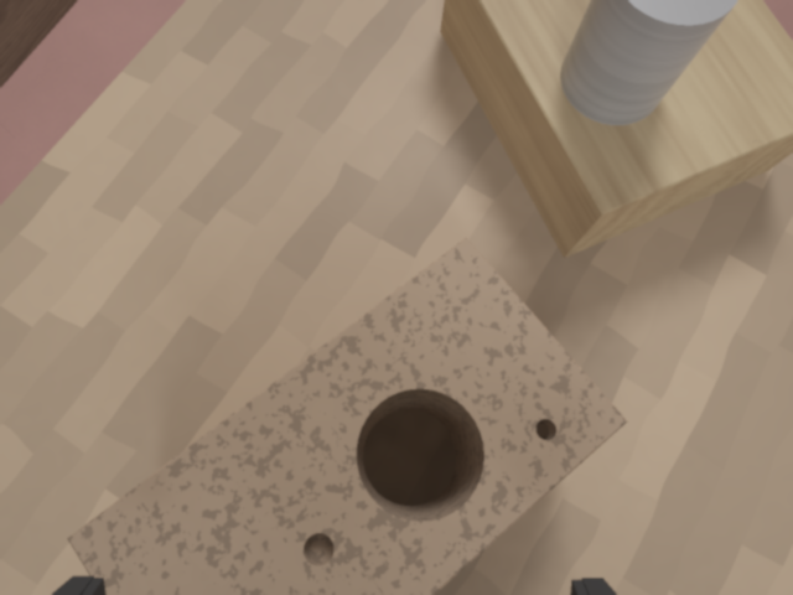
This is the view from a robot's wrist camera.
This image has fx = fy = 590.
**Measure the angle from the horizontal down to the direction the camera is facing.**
74°.

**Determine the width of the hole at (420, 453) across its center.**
0.028 m.

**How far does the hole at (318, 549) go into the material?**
0.004 m.

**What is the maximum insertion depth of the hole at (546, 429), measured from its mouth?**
0.006 m.

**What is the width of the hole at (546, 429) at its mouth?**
0.005 m.

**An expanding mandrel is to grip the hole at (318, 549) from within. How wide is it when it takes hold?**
0.006 m.

